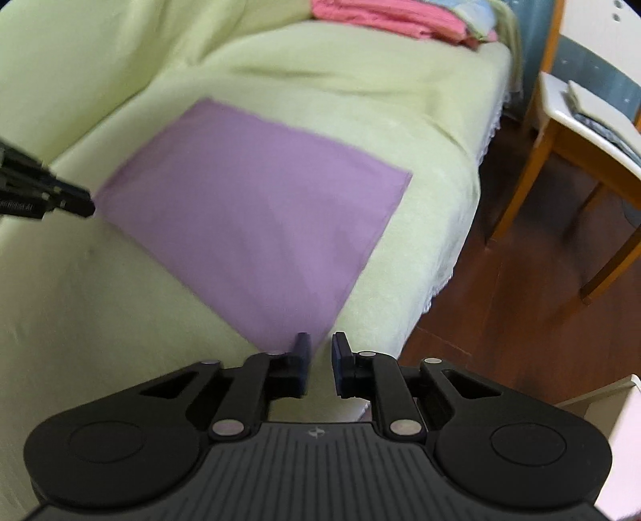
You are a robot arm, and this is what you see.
The distance from the camera to the nubby pale-green cover seen at (360, 92) is 37 cm.
Seen from the camera, the lilac cloth seen at (256, 209) lies at a depth of 25 cm.
Between pixel (284, 223) and pixel (488, 311), the lens is nearest to pixel (284, 223).
The actual distance between the lilac cloth seen at (256, 209) and the nubby pale-green cover seen at (360, 92) is close to 26 cm.
The z-distance from the camera to pixel (62, 309) is 21 cm.
The range from the camera to pixel (308, 279) is 21 cm.
Out of pixel (470, 61) and pixel (123, 144), closest to the camera is pixel (123, 144).
In this image, the depth of pixel (238, 320) is roughly 20 cm.
